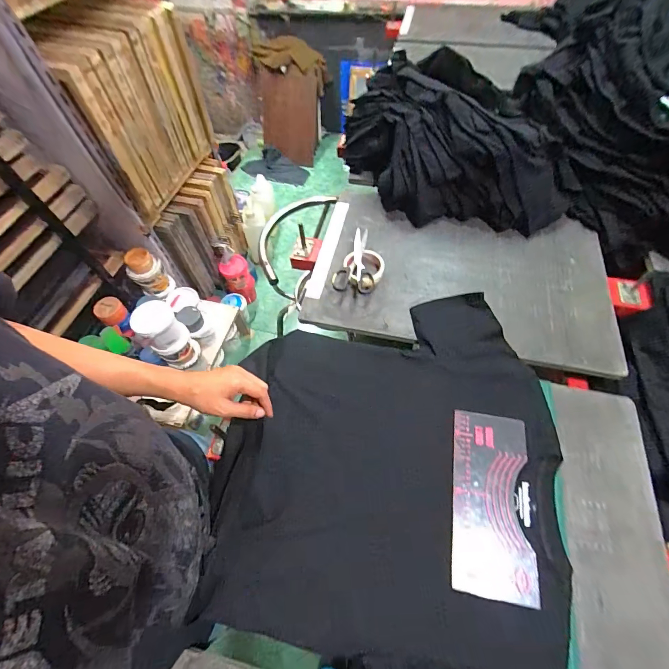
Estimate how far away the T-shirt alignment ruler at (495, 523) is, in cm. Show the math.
Opposite edges: (495, 415), (495, 600)
True size ≈ 28.7 cm
Size in the image = 600 - 415 = 185 px
Focal length ≈ 340 px
Depth = focal length · true size / size in the image = 340 · 28.7 / 185 = 52.7 cm
